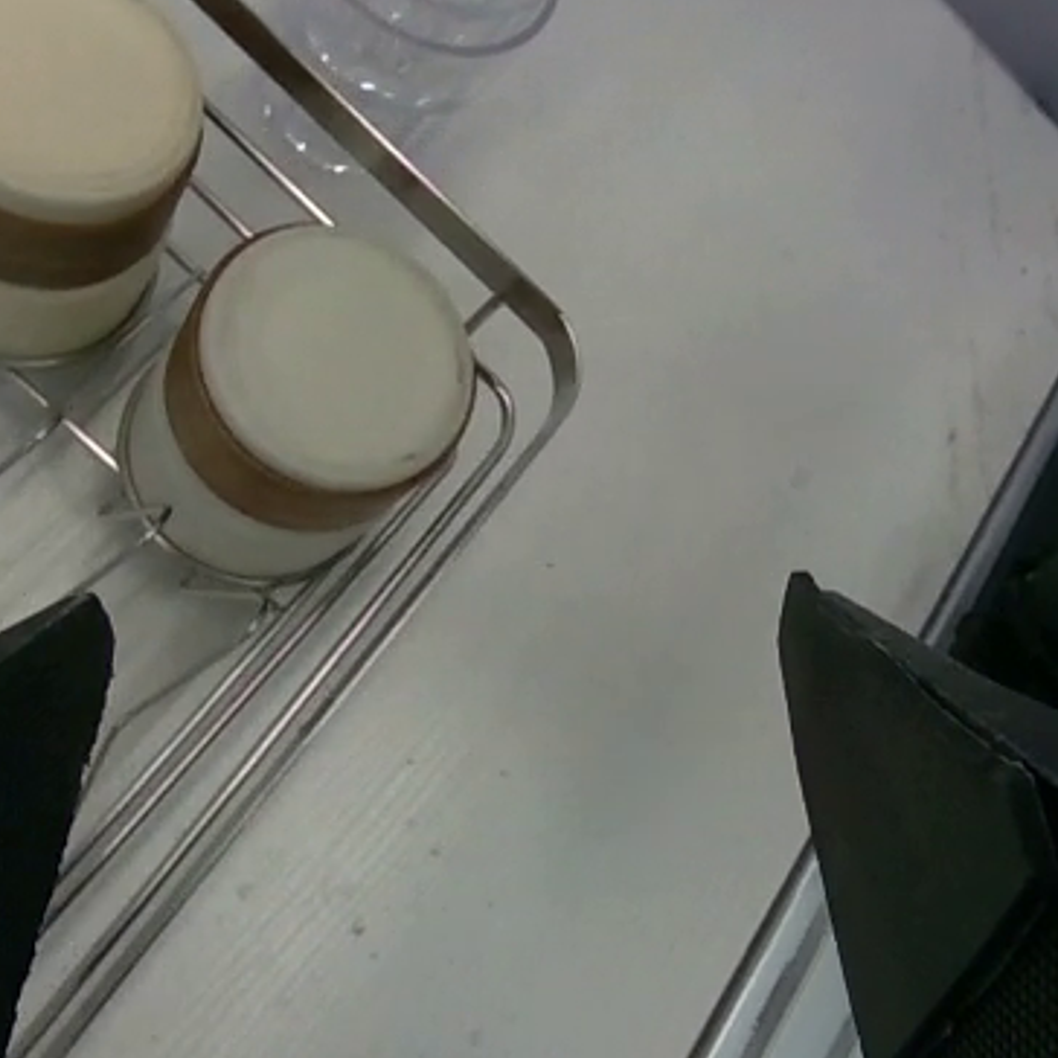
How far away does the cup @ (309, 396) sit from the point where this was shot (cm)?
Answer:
I'd say 25.2 centimetres.
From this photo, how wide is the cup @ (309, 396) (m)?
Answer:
Probably around 0.063 metres.
